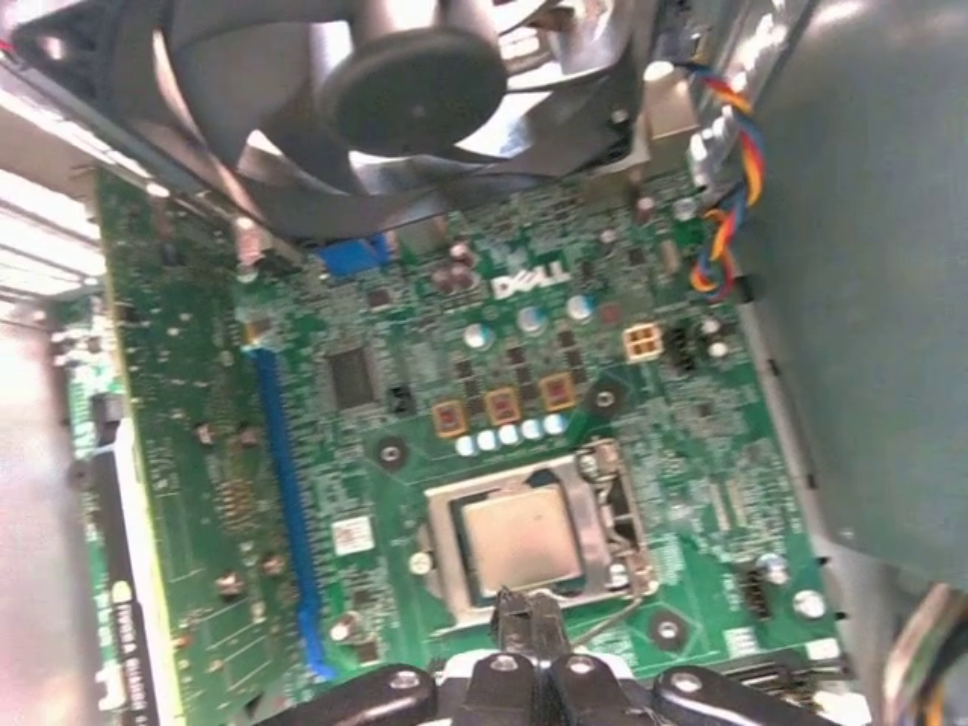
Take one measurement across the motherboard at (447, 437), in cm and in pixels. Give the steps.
Actual span ≈ 18.5 cm
Edges: (134, 449), (774, 426)
Apparent span = √((774 − 134)² + (449 − 426)²) = 640 px
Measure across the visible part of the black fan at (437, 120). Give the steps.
Actual span ≈ 10.7 cm
Edges: (111, 120), (628, 120)
Apparent span = 628 − 111 = 517 px
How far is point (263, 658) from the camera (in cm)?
16.8
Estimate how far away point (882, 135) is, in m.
0.116
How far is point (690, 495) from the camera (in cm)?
19.3
